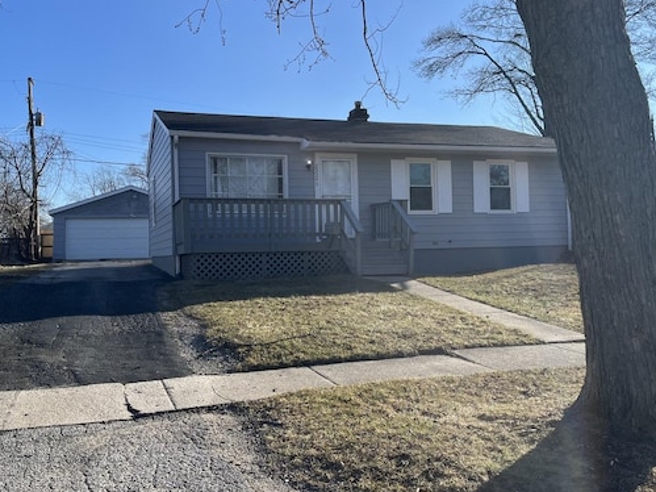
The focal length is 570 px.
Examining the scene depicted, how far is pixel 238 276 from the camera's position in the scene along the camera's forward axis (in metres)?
11.9

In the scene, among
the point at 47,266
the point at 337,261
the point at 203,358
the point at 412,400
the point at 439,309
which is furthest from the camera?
the point at 47,266

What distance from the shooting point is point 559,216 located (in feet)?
49.9

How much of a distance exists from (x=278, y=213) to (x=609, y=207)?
9098mm

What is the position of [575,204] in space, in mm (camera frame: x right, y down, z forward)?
(1522, -256, 3501)

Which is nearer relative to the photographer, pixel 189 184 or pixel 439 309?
pixel 439 309

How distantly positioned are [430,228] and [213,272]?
5.52 m

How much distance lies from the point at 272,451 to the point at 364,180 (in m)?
10.6

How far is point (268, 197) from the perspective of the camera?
12.8m

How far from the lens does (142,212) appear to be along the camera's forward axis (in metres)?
27.4

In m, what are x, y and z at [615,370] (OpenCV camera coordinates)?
(1.70, 0.73, 3.37)

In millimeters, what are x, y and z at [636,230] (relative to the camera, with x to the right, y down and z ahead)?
(1792, -88, 3299)

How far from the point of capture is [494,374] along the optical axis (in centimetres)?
530

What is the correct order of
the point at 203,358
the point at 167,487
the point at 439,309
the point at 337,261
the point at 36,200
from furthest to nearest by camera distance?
the point at 36,200 → the point at 337,261 → the point at 439,309 → the point at 203,358 → the point at 167,487

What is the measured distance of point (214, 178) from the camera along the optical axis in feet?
42.2

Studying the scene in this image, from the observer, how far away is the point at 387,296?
9.63m

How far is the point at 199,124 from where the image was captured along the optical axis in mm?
13379

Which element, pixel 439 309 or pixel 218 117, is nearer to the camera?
pixel 439 309

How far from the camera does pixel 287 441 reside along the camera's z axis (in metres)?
3.70

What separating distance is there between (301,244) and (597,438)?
910 centimetres

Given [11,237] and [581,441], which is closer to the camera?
[581,441]

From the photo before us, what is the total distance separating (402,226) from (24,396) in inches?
363

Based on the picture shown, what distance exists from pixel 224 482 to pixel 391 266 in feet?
33.5
